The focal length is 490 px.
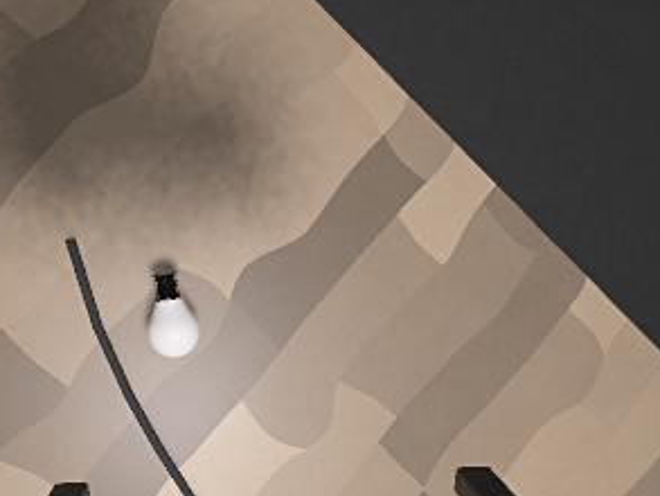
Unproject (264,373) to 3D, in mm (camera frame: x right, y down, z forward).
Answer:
(-47, 88, 334)

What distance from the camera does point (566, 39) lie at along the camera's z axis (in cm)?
138.9

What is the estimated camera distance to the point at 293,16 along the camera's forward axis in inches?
13.98

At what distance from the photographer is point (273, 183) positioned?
0.34 meters

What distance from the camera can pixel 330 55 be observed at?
14.28 inches

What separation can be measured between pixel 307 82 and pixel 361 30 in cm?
92.7

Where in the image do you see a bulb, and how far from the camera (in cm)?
(172, 321), 28.4 cm

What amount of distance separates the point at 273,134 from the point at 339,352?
15.8 centimetres

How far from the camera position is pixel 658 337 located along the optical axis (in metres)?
1.46

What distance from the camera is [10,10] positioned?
11.48 inches

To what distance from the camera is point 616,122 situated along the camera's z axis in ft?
4.69

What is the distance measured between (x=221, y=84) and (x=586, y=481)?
1.355ft

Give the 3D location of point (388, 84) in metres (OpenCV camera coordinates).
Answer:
(0.035, -0.110, 0.377)

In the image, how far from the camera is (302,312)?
13.63 inches
